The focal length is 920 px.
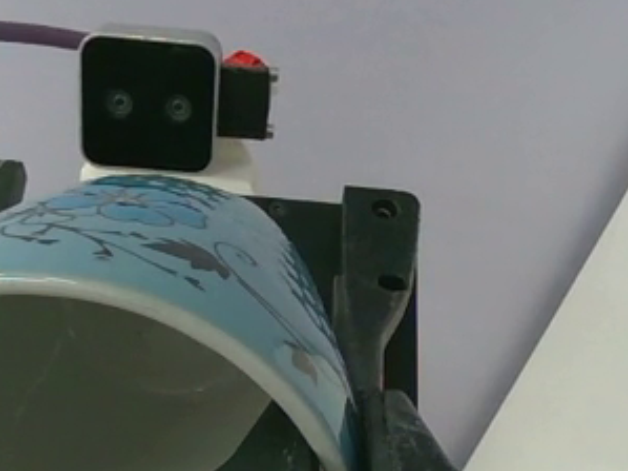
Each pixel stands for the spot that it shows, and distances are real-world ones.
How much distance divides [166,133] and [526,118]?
539mm

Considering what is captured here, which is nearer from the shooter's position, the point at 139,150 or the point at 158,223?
the point at 158,223

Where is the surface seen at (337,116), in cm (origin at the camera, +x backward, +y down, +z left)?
(-73.3, -9.4, -2.0)

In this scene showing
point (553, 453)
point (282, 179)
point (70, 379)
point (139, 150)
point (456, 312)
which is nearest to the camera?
point (70, 379)

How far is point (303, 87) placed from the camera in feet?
2.38

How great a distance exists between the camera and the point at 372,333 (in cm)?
21.2

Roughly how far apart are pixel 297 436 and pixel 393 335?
0.13 metres

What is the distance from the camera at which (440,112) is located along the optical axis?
0.76 metres

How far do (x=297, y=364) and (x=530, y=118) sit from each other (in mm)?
696

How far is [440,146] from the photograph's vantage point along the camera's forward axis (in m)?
0.76

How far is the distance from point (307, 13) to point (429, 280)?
9.34 inches

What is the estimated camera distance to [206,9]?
0.70 m

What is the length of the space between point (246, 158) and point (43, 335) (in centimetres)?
14.8

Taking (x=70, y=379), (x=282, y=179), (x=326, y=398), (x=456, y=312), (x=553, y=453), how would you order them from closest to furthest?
1. (x=326, y=398)
2. (x=70, y=379)
3. (x=553, y=453)
4. (x=282, y=179)
5. (x=456, y=312)

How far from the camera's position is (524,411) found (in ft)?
2.41

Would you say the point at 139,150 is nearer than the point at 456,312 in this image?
Yes

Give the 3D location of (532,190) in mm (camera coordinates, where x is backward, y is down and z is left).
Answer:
(-783, -39, -189)

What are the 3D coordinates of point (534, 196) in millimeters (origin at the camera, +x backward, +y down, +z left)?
(-784, -33, -192)

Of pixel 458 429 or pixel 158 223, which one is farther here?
pixel 458 429

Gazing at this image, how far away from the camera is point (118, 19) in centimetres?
68.9

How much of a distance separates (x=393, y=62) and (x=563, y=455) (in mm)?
335

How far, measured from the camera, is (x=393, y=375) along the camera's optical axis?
0.24 metres

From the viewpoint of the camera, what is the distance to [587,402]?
67.2 centimetres
